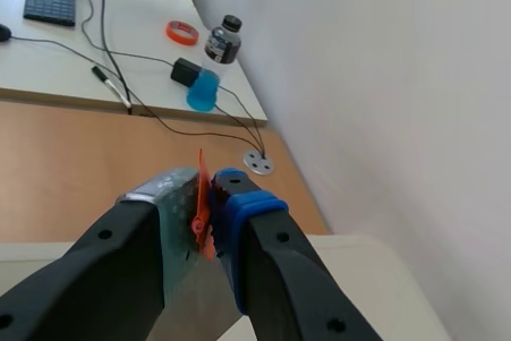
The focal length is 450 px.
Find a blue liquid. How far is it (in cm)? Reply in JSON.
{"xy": [202, 94], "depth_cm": 99.6}
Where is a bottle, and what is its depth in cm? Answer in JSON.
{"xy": [224, 41], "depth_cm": 90.0}
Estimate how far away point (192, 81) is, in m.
1.035
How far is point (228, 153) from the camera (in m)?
0.954
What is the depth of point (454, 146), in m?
0.681
